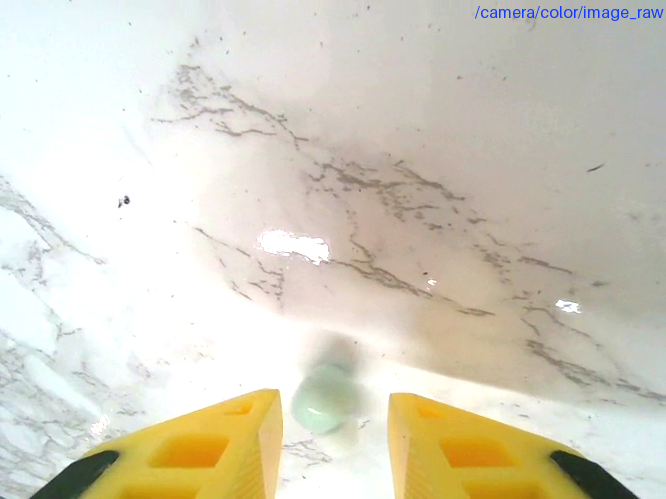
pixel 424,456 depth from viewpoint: 62 mm
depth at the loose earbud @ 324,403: 115 mm
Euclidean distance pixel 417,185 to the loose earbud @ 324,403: 68 mm
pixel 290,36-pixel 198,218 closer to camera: pixel 290,36
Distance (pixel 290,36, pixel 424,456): 77 mm
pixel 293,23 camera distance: 77 mm
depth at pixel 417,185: 82 mm
